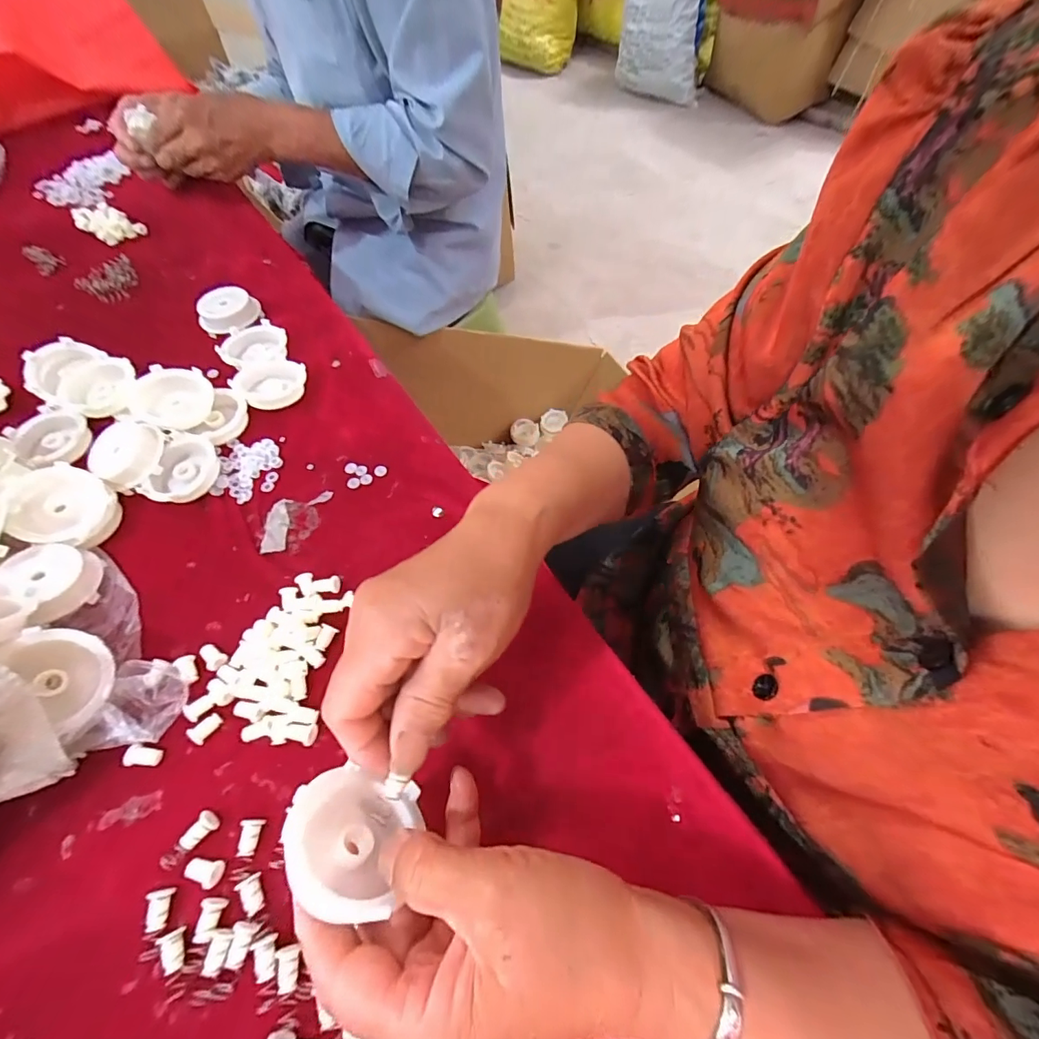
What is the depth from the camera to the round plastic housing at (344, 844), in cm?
18.7
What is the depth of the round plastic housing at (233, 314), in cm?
46.1
